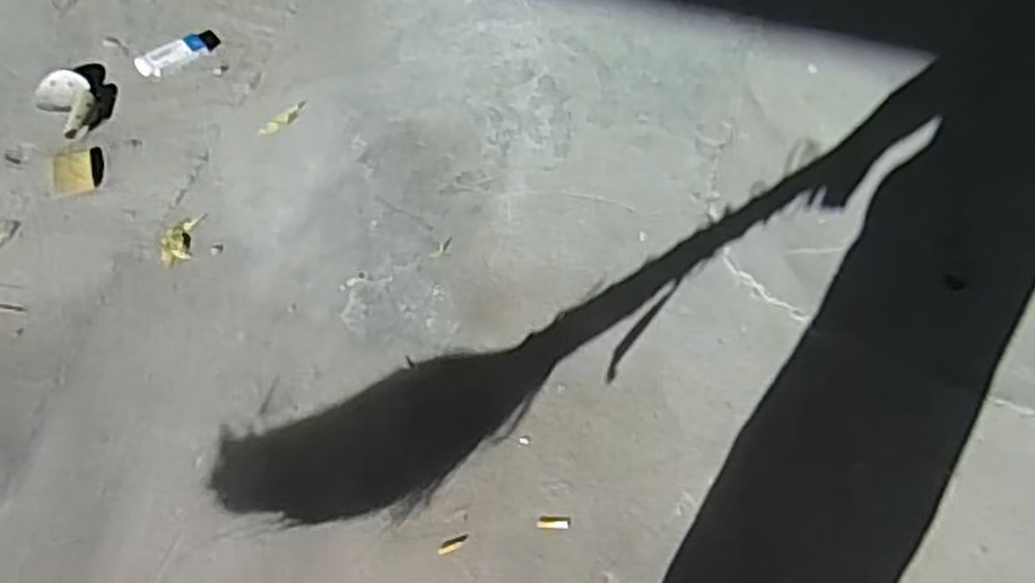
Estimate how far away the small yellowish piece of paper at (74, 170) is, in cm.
175.0
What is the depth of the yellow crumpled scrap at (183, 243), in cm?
167.1
